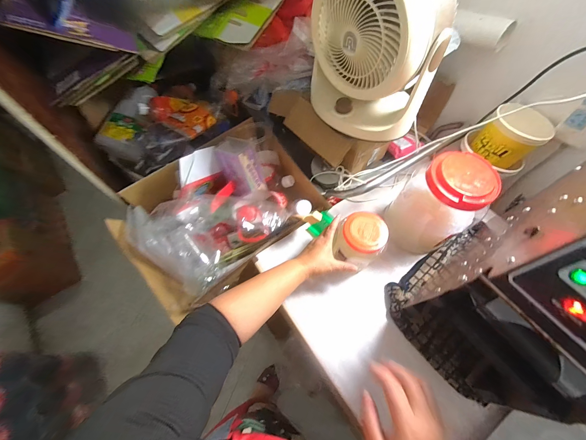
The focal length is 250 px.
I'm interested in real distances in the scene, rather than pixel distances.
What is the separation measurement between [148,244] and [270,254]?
0.869 feet

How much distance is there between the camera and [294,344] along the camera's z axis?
0.89 metres

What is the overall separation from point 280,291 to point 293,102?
49.4cm

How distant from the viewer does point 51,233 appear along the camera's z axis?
134.0 centimetres

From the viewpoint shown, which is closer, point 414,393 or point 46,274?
point 414,393

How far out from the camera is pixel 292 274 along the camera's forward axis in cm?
47.1

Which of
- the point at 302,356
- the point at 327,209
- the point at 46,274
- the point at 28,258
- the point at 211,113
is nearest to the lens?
the point at 327,209

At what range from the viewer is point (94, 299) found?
1359 millimetres

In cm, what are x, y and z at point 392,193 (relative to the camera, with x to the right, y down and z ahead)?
(27.2, -7.2, 68.1)

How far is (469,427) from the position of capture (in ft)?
1.51

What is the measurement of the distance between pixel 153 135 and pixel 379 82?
623 millimetres

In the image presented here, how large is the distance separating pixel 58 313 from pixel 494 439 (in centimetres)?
173.3

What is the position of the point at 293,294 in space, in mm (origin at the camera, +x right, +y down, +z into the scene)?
(0, 165, 550)

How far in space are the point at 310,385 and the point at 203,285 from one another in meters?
0.60

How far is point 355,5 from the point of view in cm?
37.8

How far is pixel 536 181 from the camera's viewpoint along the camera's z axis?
0.62 m

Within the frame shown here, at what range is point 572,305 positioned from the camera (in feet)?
0.78

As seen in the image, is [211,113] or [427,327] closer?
[427,327]

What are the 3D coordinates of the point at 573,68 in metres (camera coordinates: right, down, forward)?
(0.533, -0.287, 0.470)

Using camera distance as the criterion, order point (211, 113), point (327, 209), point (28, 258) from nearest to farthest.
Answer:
point (327, 209) → point (211, 113) → point (28, 258)

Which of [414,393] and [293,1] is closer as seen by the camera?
[414,393]

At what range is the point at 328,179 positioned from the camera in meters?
0.68

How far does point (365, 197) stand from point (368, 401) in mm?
487
